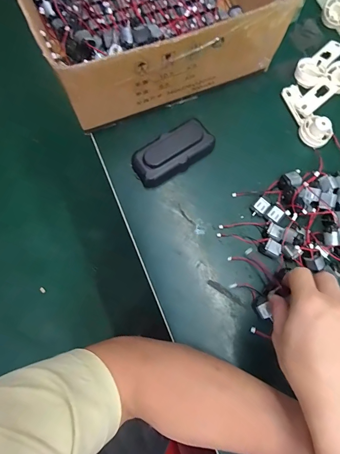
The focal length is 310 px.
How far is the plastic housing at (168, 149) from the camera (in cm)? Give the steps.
Edges: (137, 176), (208, 130)
True span ≈ 10.9 cm
Span in the image = √((208 − 137)² + (176 − 130)²) = 85 px
Depth = focal length × true span ÷ span in the image = 310 × 10.9 ÷ 85 = 39.8 cm
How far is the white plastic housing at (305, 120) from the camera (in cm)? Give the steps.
Edges: (316, 85), (316, 149)
True span ≈ 8.5 cm
Span in the image = 149 − 85 = 64 px
Depth = focal length × true span ÷ span in the image = 310 × 8.5 ÷ 64 = 41.2 cm
